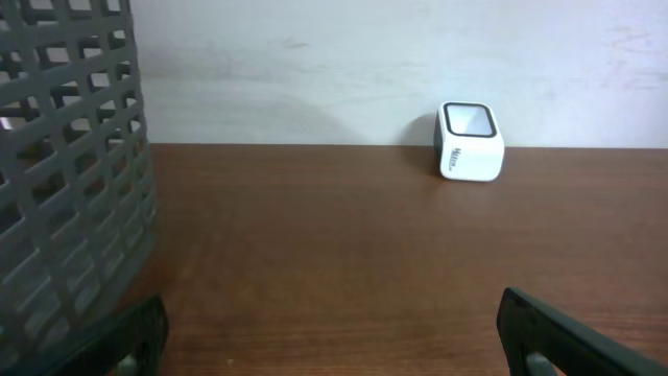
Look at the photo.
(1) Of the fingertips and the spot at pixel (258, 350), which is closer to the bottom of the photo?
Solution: The spot at pixel (258, 350).
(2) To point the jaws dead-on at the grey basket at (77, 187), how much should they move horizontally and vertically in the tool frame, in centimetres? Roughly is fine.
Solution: 17 centimetres left, then 3 centimetres down.
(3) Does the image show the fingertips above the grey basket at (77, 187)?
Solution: No.
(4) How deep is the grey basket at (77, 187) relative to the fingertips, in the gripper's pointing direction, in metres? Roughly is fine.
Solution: 0.13 metres.
